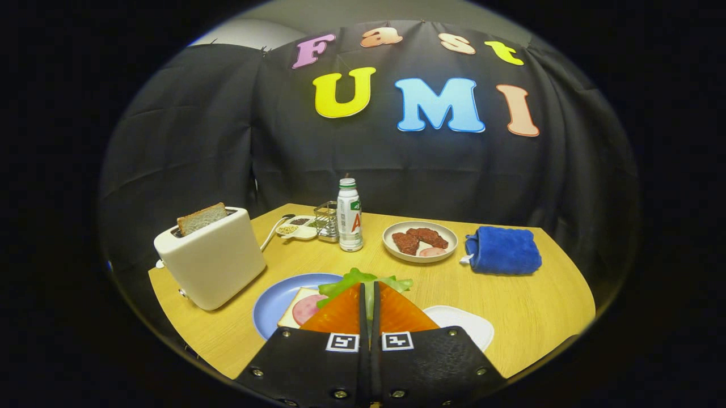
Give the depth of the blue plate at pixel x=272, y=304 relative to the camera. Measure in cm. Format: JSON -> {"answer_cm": 25.8}
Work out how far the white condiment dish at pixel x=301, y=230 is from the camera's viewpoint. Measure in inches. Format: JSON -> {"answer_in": 22.5}
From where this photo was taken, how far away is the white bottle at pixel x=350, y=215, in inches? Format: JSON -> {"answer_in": 17.7}
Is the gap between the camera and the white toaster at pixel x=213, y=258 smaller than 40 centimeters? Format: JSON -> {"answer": true}
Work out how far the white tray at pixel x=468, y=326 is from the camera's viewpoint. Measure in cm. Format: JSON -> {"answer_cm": 20.8}
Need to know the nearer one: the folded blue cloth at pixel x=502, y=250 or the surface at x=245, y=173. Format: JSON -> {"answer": "folded blue cloth at pixel x=502, y=250"}
